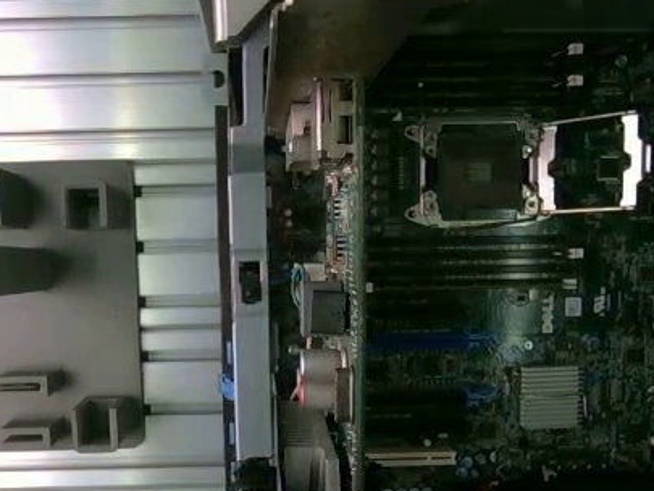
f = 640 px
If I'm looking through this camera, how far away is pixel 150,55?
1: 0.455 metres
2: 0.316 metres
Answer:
1: 0.455 metres
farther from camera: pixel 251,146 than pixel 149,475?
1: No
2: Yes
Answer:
1: No
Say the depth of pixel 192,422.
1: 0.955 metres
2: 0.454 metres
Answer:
2: 0.454 metres
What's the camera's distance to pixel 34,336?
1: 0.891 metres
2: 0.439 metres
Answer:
2: 0.439 metres
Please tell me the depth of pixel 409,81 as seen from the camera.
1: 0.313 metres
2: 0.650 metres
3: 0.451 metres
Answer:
3: 0.451 metres
